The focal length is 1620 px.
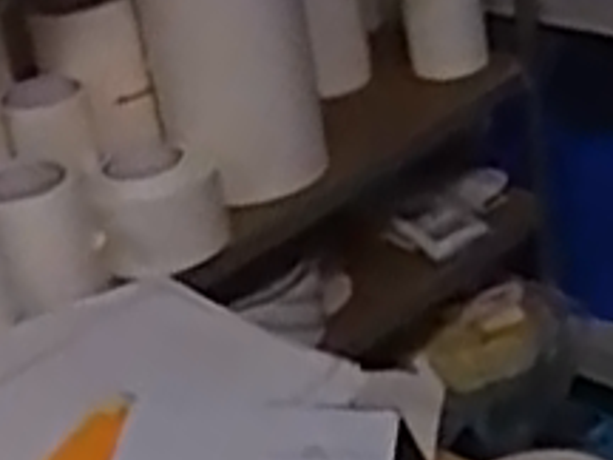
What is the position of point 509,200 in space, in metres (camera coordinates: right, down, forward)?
(0.266, -0.039, 2.107)

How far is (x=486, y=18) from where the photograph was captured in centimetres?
199.1

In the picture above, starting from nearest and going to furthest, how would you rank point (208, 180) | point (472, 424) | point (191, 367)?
1. point (191, 367)
2. point (208, 180)
3. point (472, 424)

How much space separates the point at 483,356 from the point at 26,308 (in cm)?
76.1

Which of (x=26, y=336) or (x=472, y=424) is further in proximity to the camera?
(x=472, y=424)

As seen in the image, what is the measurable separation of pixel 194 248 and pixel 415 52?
0.442 meters

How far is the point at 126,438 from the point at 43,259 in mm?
304

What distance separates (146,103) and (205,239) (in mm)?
171

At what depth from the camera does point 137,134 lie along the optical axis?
178.0cm

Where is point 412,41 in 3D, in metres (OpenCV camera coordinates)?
(0.130, -0.231, 1.974)

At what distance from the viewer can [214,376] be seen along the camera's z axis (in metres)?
1.407

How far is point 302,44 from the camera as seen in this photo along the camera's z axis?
1.776 m

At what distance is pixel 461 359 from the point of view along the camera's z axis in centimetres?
212.7

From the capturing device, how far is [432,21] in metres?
1.956

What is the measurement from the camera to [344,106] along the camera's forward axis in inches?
80.44

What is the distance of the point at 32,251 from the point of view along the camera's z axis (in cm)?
155.7

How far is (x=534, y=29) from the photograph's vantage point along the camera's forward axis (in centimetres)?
202.2

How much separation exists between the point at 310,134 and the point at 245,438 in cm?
59.5

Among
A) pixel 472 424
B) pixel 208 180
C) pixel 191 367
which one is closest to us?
pixel 191 367

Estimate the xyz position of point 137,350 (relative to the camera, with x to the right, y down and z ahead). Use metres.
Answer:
(-0.147, 0.106, 1.428)

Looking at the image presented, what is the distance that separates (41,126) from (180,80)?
0.171 m

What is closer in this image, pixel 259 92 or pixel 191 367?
pixel 191 367

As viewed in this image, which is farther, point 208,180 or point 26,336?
point 208,180
